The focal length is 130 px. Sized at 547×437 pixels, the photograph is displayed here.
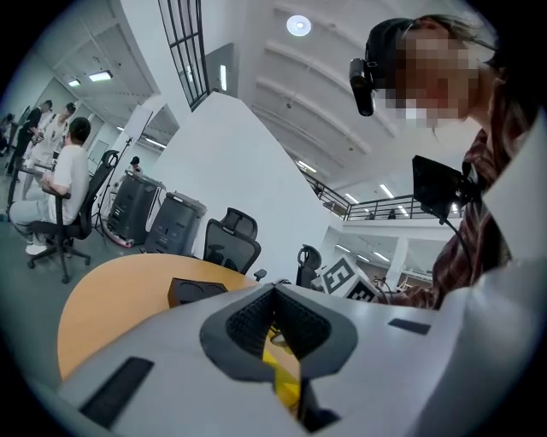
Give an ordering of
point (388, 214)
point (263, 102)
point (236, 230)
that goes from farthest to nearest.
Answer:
point (263, 102)
point (388, 214)
point (236, 230)

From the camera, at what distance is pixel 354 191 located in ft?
19.630

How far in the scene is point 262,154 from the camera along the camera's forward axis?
253.3 centimetres

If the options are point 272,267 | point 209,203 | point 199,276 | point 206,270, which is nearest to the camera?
point 199,276

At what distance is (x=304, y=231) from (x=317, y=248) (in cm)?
52.0

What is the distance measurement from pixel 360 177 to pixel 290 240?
4.883 metres

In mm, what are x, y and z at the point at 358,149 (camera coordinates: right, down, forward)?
(3713, -3002, 4615)

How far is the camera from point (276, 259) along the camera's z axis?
253.7cm

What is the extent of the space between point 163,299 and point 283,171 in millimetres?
2693

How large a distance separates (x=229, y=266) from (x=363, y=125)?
6118 millimetres

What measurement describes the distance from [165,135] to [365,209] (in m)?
7.770

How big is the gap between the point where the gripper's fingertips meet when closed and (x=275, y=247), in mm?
2481

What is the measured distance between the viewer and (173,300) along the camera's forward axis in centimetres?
28.5

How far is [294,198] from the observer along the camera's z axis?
8.716ft

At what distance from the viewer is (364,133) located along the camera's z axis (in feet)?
12.933

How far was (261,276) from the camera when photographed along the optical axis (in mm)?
1163

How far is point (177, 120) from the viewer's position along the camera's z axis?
6.502ft

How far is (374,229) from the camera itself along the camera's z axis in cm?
334.4

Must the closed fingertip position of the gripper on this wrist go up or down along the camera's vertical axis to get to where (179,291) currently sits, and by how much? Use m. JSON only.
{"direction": "down", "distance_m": 0.169}

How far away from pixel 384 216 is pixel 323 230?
10.153ft

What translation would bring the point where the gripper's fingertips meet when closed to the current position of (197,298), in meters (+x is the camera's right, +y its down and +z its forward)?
(-0.240, 0.194, 0.218)

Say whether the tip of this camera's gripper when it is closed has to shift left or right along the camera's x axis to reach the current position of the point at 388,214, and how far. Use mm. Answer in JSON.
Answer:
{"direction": "right", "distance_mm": 4101}

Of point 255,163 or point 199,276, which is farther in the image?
point 255,163

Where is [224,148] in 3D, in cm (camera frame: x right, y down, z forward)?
(-99.2, -142.7, 235.4)

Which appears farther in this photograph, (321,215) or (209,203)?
(321,215)

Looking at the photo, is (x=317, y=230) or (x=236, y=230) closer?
(x=236, y=230)

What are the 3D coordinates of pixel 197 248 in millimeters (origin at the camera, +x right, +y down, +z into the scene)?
(-1310, 528, 2035)
